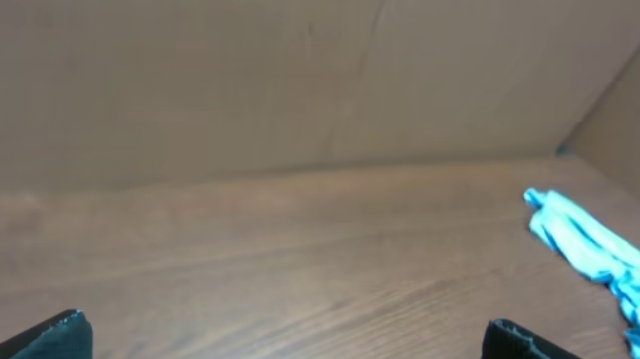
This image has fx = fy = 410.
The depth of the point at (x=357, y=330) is 47.7 cm.
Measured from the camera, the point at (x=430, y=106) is 72.6 cm away.
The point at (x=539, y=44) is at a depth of 73.4 cm.
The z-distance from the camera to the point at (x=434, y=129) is 77.5 cm.
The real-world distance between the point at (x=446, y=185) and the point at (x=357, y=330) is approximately 38.8 cm.
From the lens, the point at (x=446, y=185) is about 77.3 cm away.
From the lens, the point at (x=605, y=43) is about 81.0 cm away.
